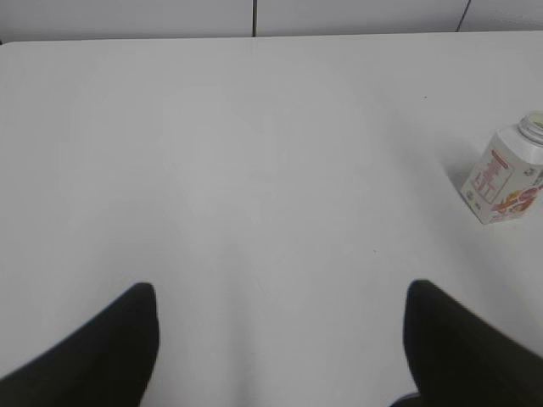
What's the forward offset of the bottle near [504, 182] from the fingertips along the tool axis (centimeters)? 22.0cm
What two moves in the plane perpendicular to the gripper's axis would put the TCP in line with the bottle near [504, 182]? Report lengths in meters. right 0.183m; down 0.040m
